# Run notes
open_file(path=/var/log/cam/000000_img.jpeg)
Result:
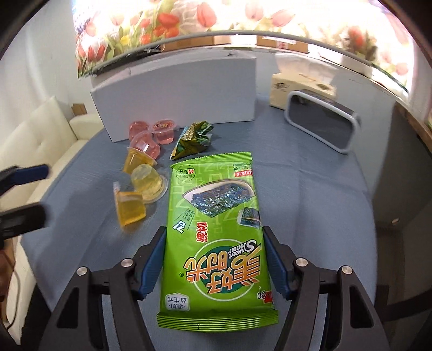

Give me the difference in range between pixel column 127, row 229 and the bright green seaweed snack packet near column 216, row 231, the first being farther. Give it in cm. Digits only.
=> 5.4
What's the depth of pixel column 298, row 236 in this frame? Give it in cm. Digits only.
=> 14.3
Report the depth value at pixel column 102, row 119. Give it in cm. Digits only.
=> 24.3
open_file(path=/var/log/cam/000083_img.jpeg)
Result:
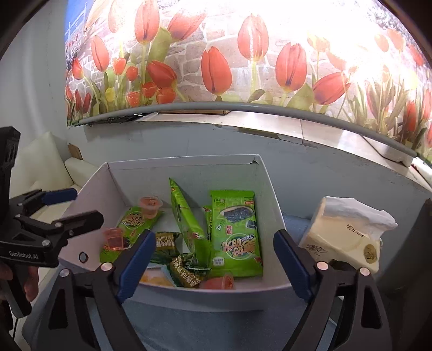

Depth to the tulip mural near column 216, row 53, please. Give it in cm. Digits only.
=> 24.2
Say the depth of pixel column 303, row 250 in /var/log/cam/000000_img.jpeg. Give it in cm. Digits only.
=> 13.4
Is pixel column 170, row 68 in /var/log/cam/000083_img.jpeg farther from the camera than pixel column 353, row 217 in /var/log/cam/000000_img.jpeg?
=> Yes.
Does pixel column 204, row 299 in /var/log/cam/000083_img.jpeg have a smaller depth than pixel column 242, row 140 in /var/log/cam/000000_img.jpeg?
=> Yes.
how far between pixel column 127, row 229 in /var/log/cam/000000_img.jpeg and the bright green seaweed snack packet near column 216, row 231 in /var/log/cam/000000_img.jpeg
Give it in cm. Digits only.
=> 11.4
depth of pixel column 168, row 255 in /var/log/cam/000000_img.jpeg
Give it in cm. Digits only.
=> 10.3
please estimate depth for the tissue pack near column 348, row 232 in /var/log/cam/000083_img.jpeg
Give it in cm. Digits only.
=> 16.6
